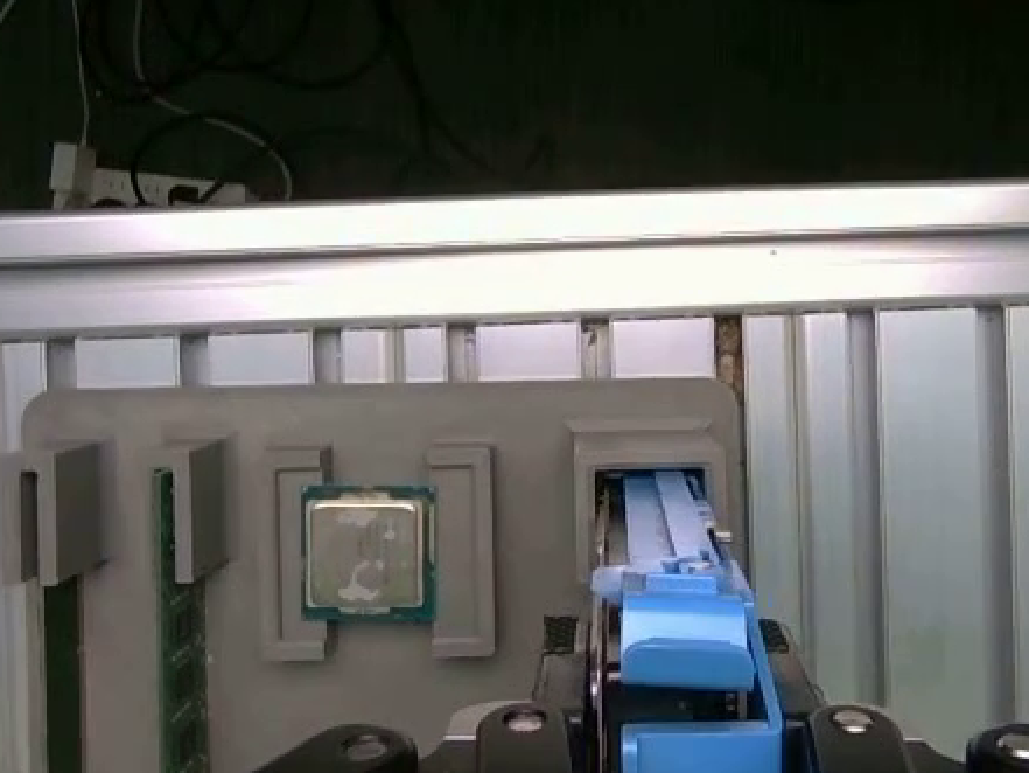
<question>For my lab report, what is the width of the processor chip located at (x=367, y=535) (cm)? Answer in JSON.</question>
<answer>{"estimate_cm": 3.5}</answer>
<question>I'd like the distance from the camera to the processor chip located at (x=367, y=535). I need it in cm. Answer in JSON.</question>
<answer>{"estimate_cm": 25.4}</answer>
